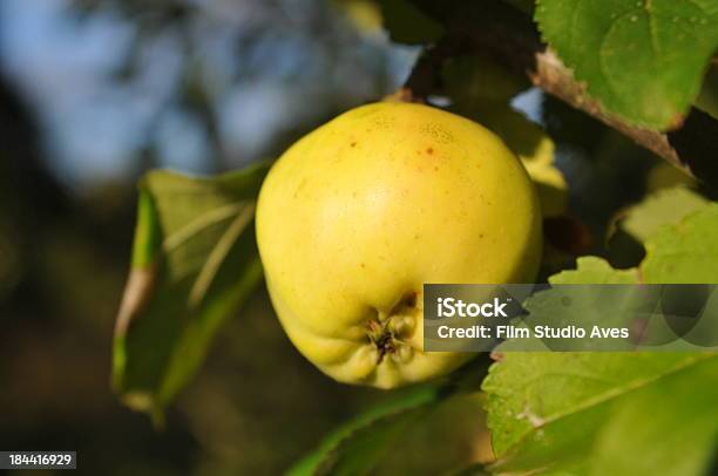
For a two-finger grasp, how wide is the yellow apple, in m?
Answer: about 0.066 metres
Say the depth of the green leaf seen at (183, 280). Measure in m.
Answer: about 0.419 metres
So how long's the apple calyx, in m?
Answer: about 0.019 metres
